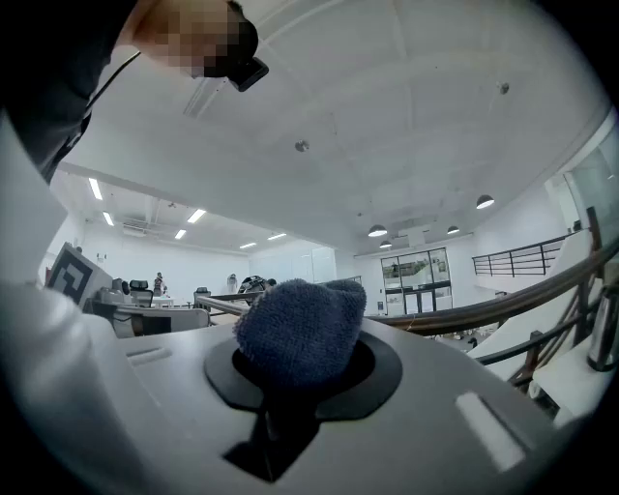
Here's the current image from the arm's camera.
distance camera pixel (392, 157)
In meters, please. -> 2.508 meters
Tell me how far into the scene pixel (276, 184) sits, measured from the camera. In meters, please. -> 2.556 meters
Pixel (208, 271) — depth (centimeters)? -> 562.1 centimeters
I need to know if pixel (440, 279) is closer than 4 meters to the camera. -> no
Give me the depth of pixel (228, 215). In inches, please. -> 71.1 inches
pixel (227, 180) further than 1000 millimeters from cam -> yes
